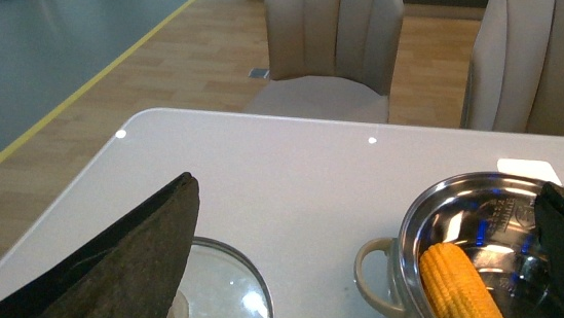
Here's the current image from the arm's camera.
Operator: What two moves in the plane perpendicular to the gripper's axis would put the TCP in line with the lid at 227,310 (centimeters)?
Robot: left: 11.6 / down: 33.8
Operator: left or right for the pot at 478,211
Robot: right
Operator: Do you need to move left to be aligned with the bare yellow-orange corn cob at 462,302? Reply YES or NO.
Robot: NO
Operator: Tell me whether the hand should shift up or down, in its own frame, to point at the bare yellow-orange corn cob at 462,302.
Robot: down
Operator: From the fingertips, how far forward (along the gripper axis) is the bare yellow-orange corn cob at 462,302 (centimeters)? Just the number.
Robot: 13.3
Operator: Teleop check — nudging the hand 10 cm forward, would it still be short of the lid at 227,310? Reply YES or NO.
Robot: YES
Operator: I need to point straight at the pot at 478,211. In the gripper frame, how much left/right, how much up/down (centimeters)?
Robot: right: 14.8 / down: 23.9
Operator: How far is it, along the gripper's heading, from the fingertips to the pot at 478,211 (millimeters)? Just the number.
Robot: 235
